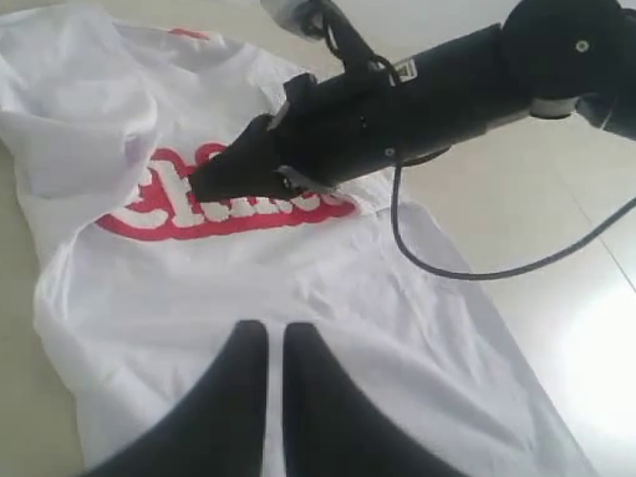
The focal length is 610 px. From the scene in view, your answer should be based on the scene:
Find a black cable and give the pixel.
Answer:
(515,273)

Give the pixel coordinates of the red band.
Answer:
(158, 221)

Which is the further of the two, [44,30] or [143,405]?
[44,30]

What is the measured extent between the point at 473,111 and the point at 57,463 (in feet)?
0.966

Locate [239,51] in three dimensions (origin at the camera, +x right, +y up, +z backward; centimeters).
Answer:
(-7.7, 18.2, -59.3)

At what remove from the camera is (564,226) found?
86.7 centimetres

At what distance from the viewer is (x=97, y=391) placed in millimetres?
353

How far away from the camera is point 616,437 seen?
64.4 cm

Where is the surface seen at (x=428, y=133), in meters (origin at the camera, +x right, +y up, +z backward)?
(0.062, 0.059, -0.347)

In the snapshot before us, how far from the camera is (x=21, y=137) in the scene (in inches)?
16.22

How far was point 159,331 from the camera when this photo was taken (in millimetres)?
406

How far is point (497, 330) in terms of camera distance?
629 mm

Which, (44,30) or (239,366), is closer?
(239,366)

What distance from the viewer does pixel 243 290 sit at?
0.467m

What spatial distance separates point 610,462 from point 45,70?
0.617 m

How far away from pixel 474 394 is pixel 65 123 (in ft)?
1.337

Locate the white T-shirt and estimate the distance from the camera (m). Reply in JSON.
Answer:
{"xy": [265, 292], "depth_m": 0.480}

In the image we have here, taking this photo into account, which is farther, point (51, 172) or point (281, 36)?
point (281, 36)

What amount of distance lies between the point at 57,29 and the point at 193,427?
0.497m

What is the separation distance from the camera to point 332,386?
0.292 feet
